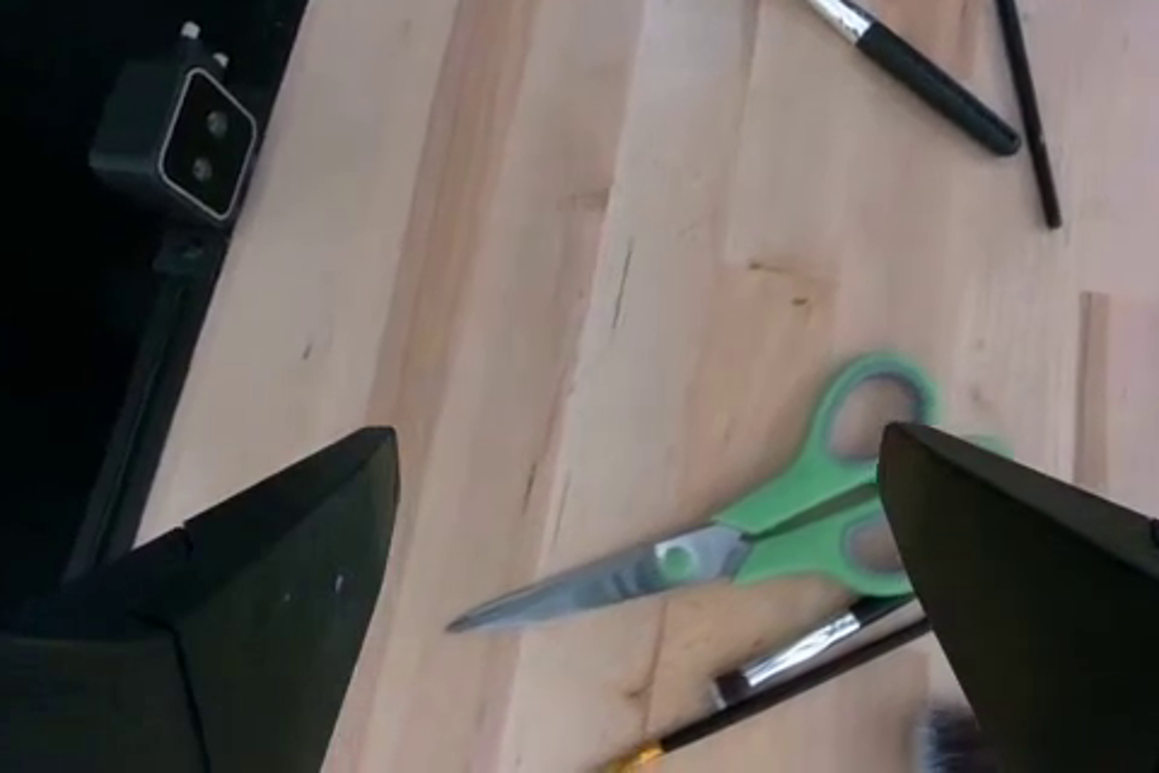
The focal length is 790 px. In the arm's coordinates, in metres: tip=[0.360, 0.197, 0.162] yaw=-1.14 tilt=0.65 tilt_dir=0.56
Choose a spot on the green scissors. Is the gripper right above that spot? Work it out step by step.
Green scissors: pixel (752, 547)
Spot straight below the gripper: (664, 526)
Gap right in the picture ~ 0.029 m
Gap up in the picture ~ -0.007 m
Picture right, in the arm's axes = (cos(yaw), sin(yaw)) = (cos(-1.14), sin(-1.14)) = (0.418, -0.909)
Picture up, in the arm's axes = (-sin(yaw), cos(yaw)) = (0.909, 0.418)
Move = gap right * picture right + gap up * picture up = 0.029 * (0.418, -0.909) + (-0.007) * (0.909, 0.418) = (0.006, -0.029) m
New position = tip + move = (0.360, 0.197) + (0.006, -0.029) = (0.366, 0.168) m
Length of the move = sqrt(0.006**2 + (-0.029)**2) = 0.030 m
Lined up (within 0.02 m)? 0.030 >= 0.02, so no
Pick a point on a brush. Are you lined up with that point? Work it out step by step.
Brush: pixel (904, 61)
Spot straight below the gripper: (664, 526)
Gap right in the picture ~ 0.095 m
Gap up in the picture ~ 0.172 m
Picture right, in the arm's axes = (cos(yaw), sin(yaw)) = (cos(-1.14), sin(-1.14)) = (0.418, -0.909)
Picture up, in the arm's axes = (-sin(yaw), cos(yaw)) = (0.909, 0.418)
Move = gap right * picture right + gap up * picture up = 0.095 * (0.418, -0.909) + 0.172 * (0.909, 0.418) = (0.196, -0.014) m
New position = tip + move = (0.360, 0.197) + (0.196, -0.014) = (0.556, 0.183) m
Length of the move = sqrt(0.196**2 + (-0.014)**2) = 0.196 m
Lined up (within 0.02 m)? 0.196 >= 0.02, so no
